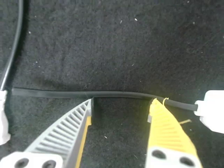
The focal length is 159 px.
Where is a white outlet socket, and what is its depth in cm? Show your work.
Pixel: (213, 110)
Edge pixels: (208, 90), (208, 128)
Apparent span = 128 − 90 = 38 px
Physical span ≈ 2.7 cm
Depth = focal length × physical span / apparent span = 159 × 2.7 / 38 = 11.3 cm
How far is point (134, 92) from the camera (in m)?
0.12
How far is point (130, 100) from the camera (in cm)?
12.3
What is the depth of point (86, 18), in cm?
11.0
